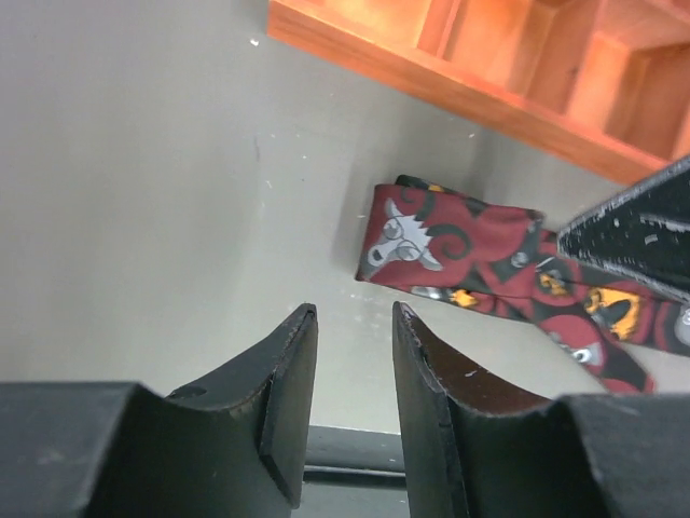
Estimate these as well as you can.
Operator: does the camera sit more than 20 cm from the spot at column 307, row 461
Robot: yes
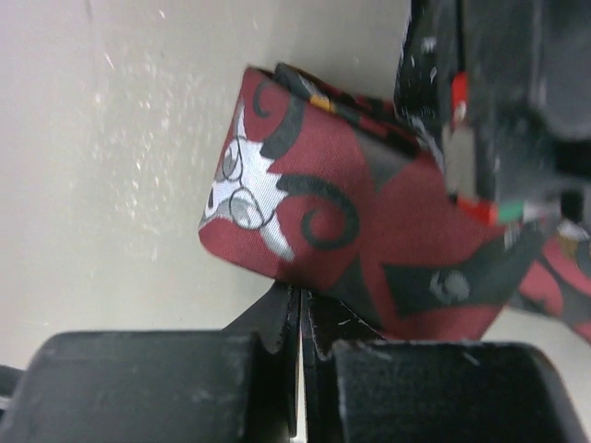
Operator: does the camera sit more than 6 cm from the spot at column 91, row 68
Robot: yes
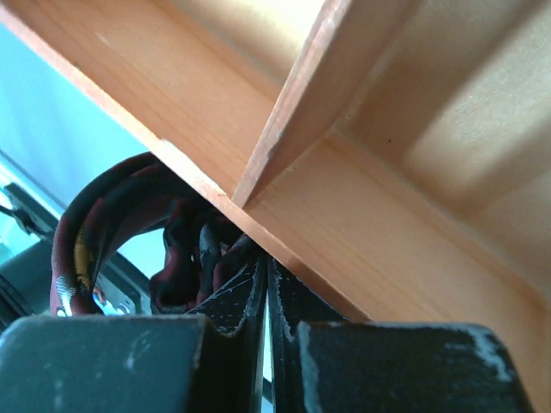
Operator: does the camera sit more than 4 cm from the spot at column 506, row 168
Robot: yes
